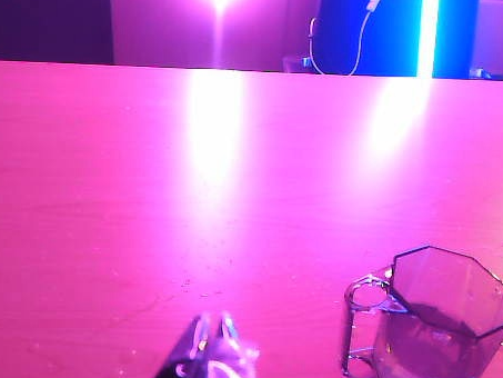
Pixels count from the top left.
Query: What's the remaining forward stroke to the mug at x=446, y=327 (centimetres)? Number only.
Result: 15.0
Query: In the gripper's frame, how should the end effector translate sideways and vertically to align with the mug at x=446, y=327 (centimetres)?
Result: right 12.1, down 17.4
